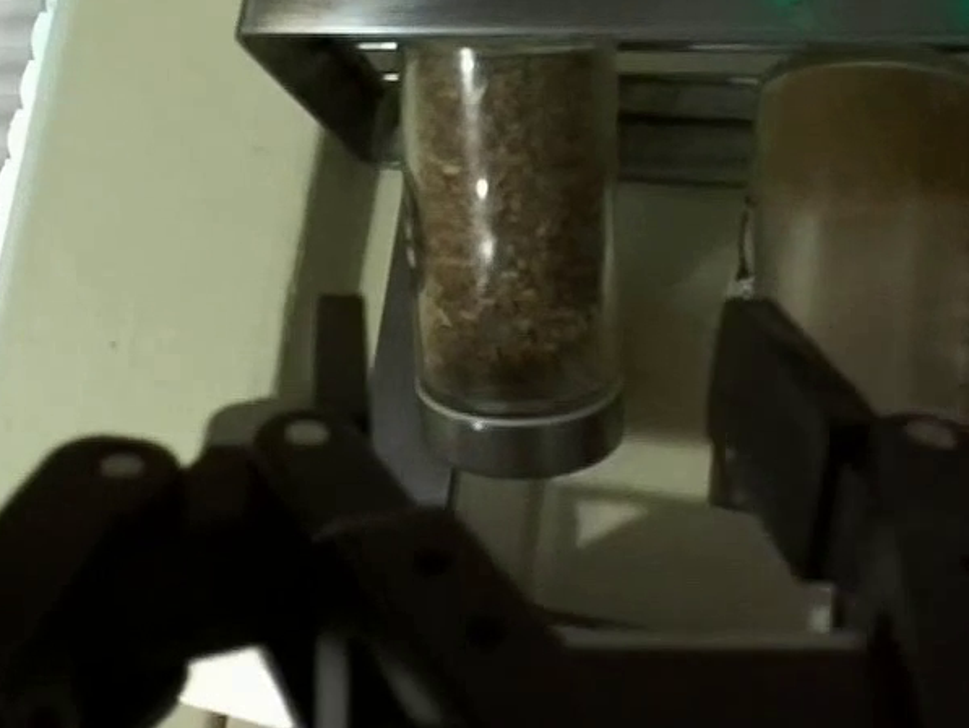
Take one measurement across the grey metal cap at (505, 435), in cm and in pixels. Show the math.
Physical size ≈ 4.2 cm
Edge pixels: (424, 436), (622, 434)
Size in the image = √((622 − 424)² + (436 − 434)²) = 198 px
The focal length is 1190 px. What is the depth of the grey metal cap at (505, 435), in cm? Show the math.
Distance from the camera = focal length × physical size ÷ size in the image = 1190 × 4.2 ÷ 198 = 25.2 cm
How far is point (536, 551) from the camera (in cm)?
27.4
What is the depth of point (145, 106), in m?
0.325
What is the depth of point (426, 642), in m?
0.086
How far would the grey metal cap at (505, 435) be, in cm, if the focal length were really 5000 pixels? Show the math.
Distance from the camera = focal length × physical size ÷ size in the image = 5000 × 4.2 ÷ 198 = 106.1 cm
